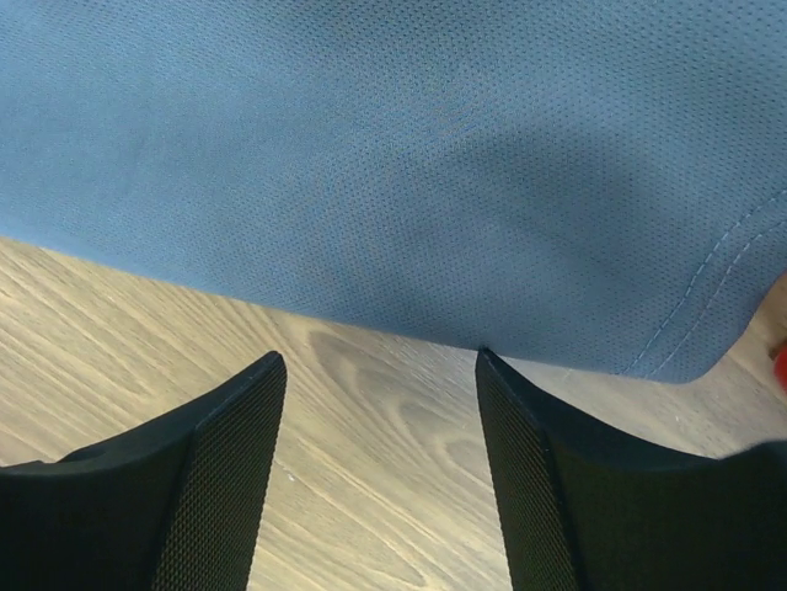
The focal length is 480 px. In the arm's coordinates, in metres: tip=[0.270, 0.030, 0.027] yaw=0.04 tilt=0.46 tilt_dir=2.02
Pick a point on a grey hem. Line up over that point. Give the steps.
Grey hem: at (406, 318)
Spot straight below the gripper: (387, 335)
Gap right in the image ~ 0.007 m
Gap up in the image ~ 0.011 m
Image right, in the arm's axes = (cos(yaw), sin(yaw)) = (cos(0.04), sin(0.04)) = (0.999, 0.040)
Image up, in the arm's axes = (-sin(yaw), cos(yaw)) = (-0.040, 0.999)
Move = gap right * image right + gap up * image up = 0.007 * (0.999, 0.040) + 0.011 * (-0.040, 0.999) = (0.007, 0.011) m
New position = tip + move = (0.270, 0.030) + (0.007, 0.011) = (0.277, 0.041) m
Length of the move = sqrt(0.007**2 + 0.011**2) = 0.013 m
Lined up before the move (within 0.02 m)? 0.013 < 0.02, so yes
